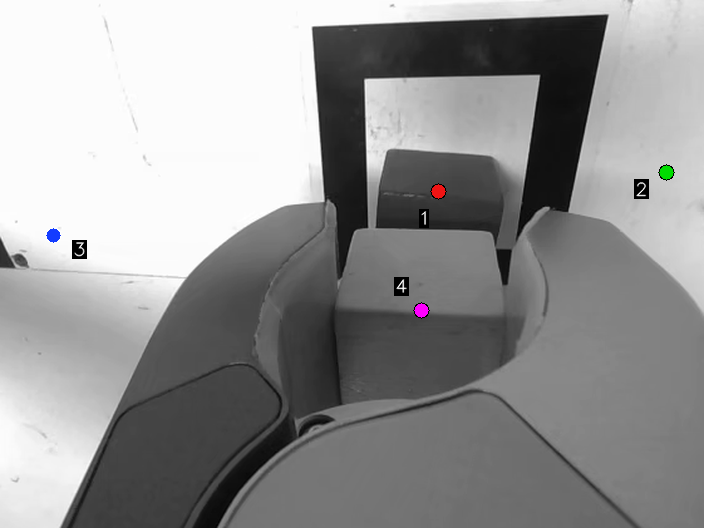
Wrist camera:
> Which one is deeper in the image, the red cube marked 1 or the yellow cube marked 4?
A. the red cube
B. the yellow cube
A
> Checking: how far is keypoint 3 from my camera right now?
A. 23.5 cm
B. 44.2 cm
A
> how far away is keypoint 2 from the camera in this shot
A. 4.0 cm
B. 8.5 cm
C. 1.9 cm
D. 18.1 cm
D
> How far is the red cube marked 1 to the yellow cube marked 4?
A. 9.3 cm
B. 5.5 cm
B
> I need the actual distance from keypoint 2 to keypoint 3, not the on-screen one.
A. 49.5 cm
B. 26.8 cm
B
